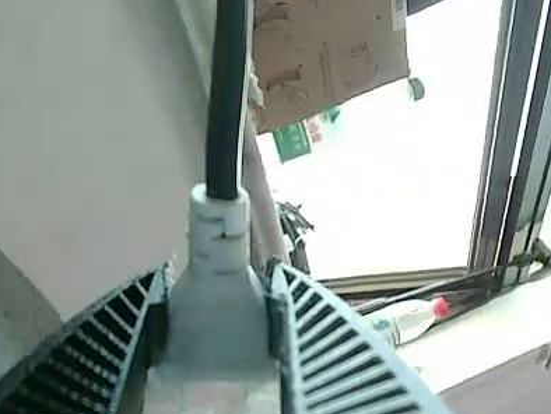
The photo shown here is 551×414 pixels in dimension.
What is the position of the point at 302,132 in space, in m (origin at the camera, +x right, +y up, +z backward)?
(0.027, 0.076, -0.646)

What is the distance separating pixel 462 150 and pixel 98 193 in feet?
2.72

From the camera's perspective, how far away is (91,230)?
587 mm

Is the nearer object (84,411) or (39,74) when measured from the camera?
(84,411)

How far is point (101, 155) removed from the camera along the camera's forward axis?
0.52 metres

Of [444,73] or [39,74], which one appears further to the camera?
[444,73]

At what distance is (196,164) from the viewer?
1.852ft

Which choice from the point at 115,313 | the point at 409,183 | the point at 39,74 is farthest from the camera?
the point at 409,183

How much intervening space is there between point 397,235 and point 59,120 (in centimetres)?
98.8

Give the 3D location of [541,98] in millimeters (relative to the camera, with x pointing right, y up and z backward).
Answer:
(439, 180, -1094)

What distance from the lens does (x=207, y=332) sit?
0.13 metres

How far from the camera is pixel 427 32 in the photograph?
39.37 inches

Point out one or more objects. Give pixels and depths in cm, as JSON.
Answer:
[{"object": "white plug", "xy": [213, 295], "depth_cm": 12.9}]

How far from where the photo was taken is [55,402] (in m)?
0.09

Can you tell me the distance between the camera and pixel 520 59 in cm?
104.0

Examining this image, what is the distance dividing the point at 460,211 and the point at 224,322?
4.224 ft

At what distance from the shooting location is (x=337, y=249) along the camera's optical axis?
1.35 metres

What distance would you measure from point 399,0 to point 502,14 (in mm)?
521
